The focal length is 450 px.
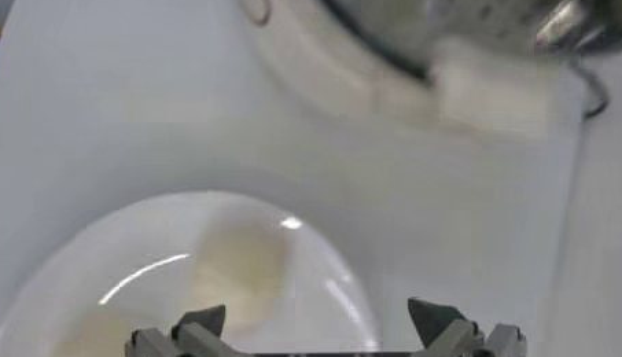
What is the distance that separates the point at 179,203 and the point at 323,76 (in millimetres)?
156

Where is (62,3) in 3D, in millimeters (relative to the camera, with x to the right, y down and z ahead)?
(-204, -143, 373)

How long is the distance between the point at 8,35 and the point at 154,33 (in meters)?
0.111

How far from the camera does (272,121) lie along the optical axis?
16.49 inches

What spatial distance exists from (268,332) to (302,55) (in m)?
0.237

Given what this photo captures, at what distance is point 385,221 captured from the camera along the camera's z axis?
445 millimetres

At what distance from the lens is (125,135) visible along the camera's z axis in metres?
0.375

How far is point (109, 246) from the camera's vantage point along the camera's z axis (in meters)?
0.348

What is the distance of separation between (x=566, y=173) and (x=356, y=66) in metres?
0.336

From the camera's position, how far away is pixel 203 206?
0.373 m

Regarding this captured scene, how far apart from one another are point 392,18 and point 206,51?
0.178 metres

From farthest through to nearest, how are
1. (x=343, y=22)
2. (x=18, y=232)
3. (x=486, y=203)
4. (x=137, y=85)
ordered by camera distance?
(x=486, y=203) > (x=137, y=85) > (x=18, y=232) > (x=343, y=22)

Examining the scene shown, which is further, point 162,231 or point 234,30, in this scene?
point 234,30

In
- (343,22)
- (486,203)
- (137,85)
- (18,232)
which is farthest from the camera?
(486,203)

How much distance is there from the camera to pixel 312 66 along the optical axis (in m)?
0.371

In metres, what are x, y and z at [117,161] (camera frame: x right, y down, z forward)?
(-0.160, -0.014, 0.370)

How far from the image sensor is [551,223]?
515 millimetres

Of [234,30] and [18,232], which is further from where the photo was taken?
[234,30]

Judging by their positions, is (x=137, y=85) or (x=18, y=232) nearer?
(x=18, y=232)

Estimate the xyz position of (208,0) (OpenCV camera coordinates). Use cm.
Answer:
(-9.3, -15.9, 41.3)

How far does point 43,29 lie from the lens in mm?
365

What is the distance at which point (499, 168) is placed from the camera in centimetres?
49.8

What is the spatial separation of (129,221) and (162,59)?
14.3 cm
